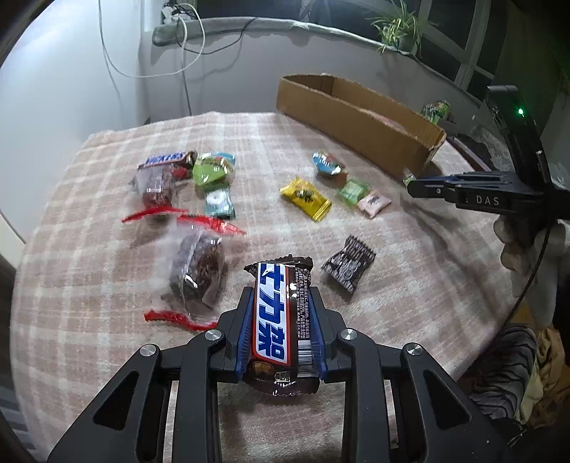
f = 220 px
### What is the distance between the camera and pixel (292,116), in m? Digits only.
0.310

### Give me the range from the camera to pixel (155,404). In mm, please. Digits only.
45

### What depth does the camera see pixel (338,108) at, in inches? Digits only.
9.3

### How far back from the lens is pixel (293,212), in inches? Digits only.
7.4

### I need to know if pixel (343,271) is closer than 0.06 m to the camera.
No

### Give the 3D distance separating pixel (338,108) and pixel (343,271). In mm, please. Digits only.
209

